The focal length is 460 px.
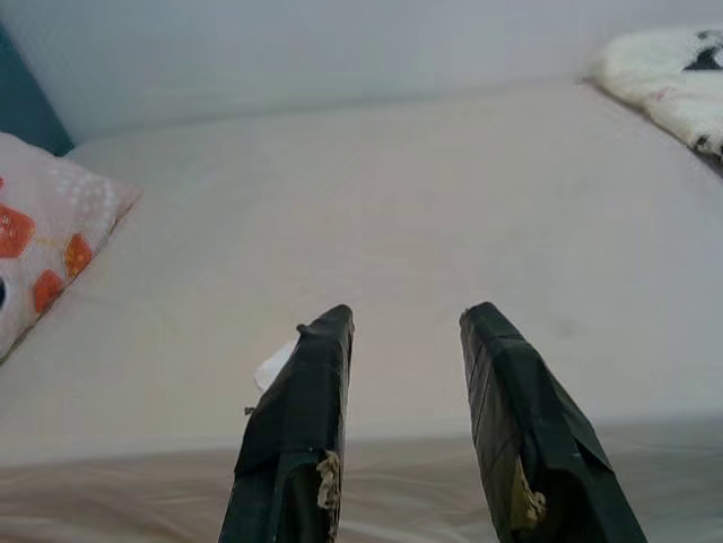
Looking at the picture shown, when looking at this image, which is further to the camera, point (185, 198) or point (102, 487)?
point (185, 198)

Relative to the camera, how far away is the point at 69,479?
19.23 inches

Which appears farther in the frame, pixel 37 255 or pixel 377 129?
pixel 377 129

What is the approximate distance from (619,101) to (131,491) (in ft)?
3.431

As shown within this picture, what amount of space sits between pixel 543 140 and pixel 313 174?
0.429 metres

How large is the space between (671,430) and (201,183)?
2.677ft

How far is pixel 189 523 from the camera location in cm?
52.7

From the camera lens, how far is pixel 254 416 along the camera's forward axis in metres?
0.070

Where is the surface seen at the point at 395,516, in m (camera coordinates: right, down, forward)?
(0.037, 0.279, 0.508)

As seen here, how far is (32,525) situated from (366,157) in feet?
2.381

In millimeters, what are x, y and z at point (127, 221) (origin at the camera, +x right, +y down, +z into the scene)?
(-425, -79, 828)

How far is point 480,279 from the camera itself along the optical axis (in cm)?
58.9

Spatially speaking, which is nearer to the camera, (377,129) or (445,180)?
(445,180)

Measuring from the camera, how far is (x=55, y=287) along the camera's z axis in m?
0.679

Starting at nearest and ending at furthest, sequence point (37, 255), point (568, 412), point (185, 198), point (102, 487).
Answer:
point (568, 412) < point (102, 487) < point (37, 255) < point (185, 198)

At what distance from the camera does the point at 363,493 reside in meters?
0.480

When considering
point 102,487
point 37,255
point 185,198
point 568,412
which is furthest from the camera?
point 185,198

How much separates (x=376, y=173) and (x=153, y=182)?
45.2cm

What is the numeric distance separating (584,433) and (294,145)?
0.939 metres

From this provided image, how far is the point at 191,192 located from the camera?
2.844 ft

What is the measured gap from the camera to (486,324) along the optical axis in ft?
0.298

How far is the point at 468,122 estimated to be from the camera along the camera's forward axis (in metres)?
0.935

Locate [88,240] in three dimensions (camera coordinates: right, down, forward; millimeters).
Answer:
(-451, -40, 755)
